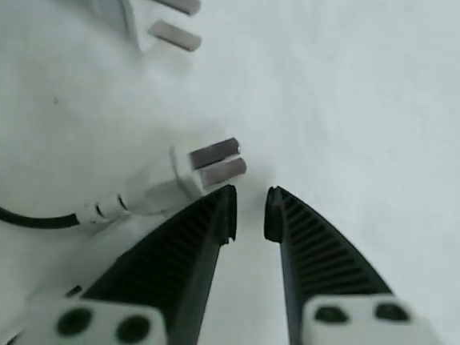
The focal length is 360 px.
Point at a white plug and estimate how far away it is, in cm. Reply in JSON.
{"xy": [171, 182], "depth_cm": 12.4}
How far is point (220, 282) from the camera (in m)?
0.147
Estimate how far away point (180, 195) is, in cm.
12.8
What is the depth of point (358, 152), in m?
0.140
